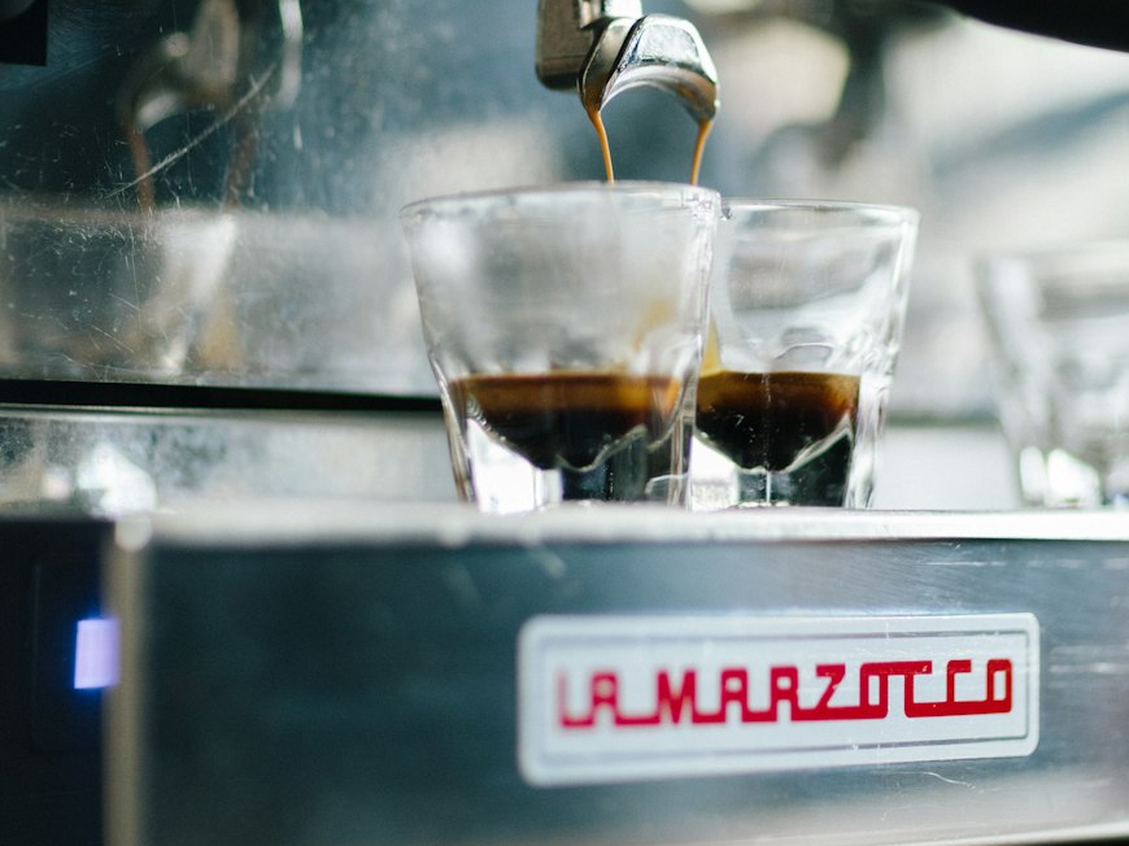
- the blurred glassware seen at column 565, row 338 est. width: 7.0cm
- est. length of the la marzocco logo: 10.9cm
